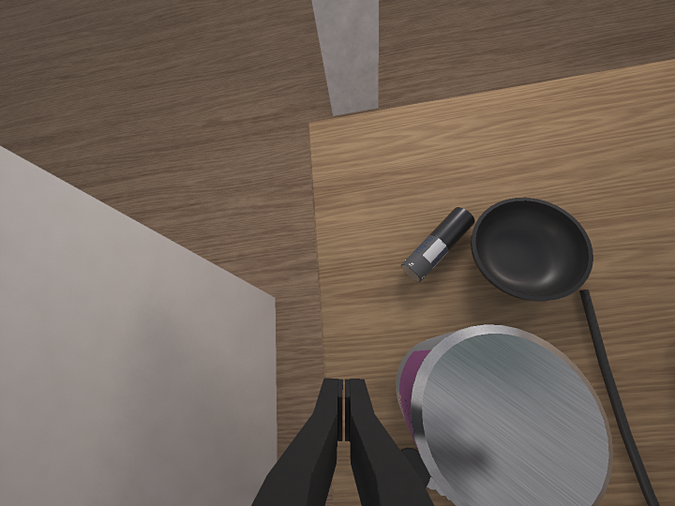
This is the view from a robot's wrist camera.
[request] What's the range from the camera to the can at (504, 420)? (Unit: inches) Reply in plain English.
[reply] The can at (504, 420) appears at a camera distance of 4.3 inches.
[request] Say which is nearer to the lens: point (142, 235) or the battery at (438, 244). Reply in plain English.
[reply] Of point (142, 235) and the battery at (438, 244), the one in front from the camera's view is the battery at (438, 244).
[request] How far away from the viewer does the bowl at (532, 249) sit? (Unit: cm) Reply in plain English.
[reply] The bowl at (532, 249) is at a depth of 23.4 centimeters.
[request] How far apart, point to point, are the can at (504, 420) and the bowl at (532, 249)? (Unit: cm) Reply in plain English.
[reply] As the crow flies, the can at (504, 420) to the bowl at (532, 249) is 17.1 centimeters.
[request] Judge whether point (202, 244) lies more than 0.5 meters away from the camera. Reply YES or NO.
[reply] YES
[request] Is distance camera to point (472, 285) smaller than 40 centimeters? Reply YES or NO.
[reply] YES
